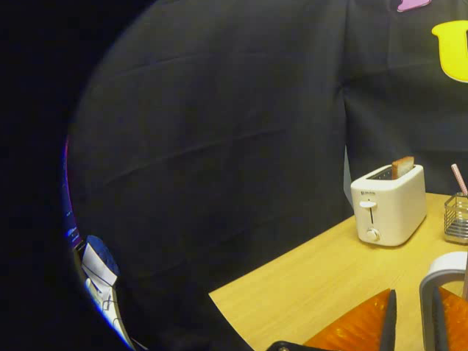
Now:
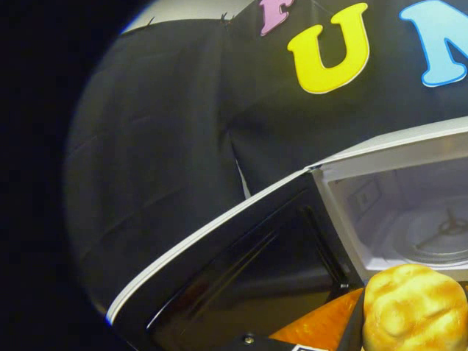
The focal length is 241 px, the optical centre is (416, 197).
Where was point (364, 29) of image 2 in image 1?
out of view
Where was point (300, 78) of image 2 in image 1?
[443, 62]
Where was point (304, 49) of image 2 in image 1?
[450, 38]
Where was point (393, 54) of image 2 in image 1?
out of view
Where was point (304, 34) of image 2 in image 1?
[451, 24]
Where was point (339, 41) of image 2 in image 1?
out of view
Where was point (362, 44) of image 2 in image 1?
out of view
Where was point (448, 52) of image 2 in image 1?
out of view
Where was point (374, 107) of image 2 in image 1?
out of view
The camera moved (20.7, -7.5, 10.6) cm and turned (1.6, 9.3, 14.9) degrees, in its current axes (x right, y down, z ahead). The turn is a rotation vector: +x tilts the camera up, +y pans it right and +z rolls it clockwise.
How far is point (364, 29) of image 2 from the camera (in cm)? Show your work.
In image 1: out of view, so can't triangulate
Depth by eye ≈ 50.3 cm
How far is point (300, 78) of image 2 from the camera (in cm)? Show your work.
In image 1: (443, 62)
Lens distortion: too large to triangulate
Depth by eye ≈ 61.0 cm
